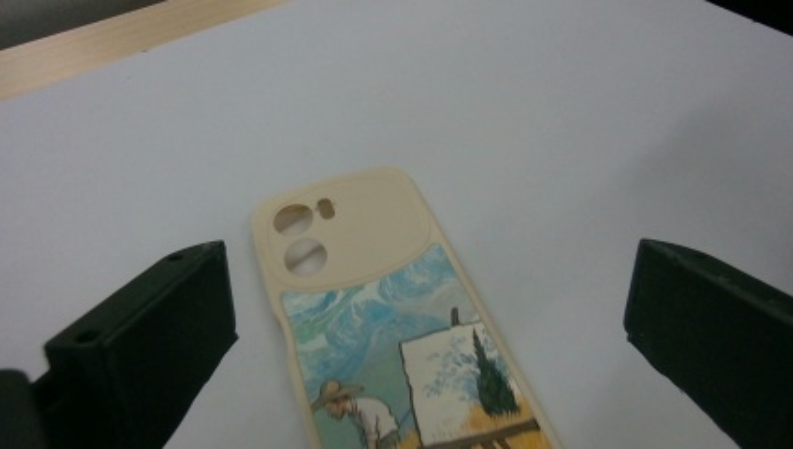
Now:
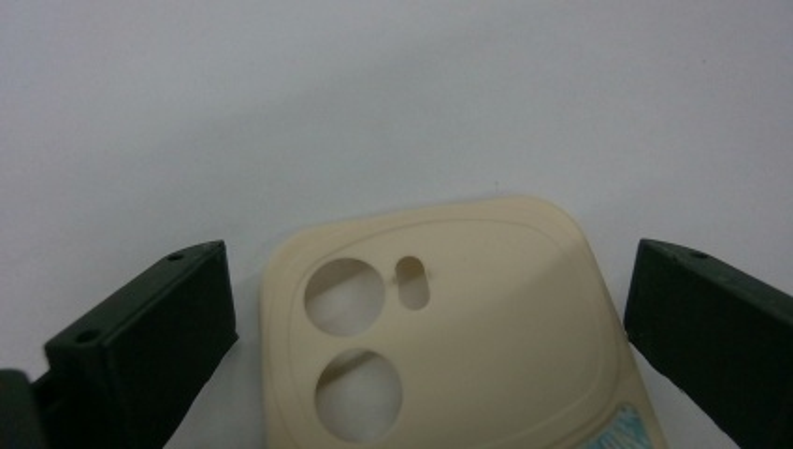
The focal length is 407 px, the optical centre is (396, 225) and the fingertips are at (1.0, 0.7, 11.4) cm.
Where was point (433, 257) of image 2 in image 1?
[336, 197]
